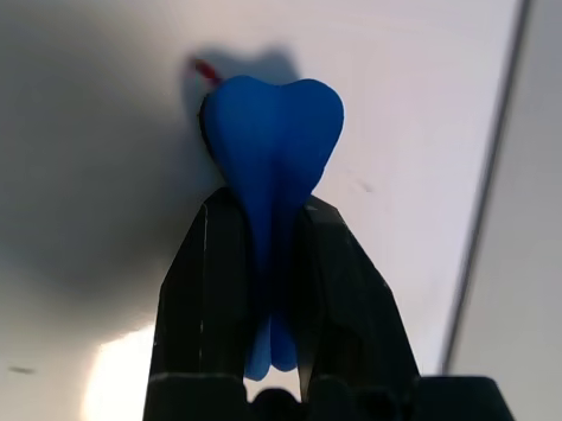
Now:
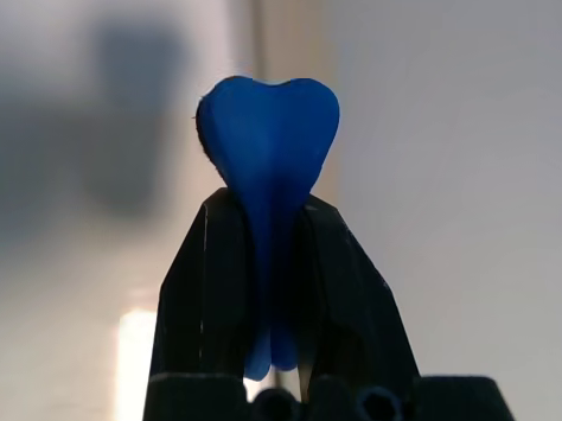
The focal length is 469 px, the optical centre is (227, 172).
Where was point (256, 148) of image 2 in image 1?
moved
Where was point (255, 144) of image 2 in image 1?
moved
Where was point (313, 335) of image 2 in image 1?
on the gripper
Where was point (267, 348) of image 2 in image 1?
on the gripper
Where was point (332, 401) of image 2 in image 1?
on the gripper
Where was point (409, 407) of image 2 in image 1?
on the gripper
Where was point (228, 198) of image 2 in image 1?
on the gripper
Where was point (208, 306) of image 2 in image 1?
on the gripper
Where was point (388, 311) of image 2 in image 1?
on the gripper
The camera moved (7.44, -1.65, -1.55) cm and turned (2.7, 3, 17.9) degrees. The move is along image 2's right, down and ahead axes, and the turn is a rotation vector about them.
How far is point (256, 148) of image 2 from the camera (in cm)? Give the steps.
In image 1: it moved, so can't triangulate
Estimated depth ≈ 10.9 cm
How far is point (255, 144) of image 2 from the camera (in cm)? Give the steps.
In image 1: it moved, so can't triangulate
Estimated depth ≈ 10.9 cm
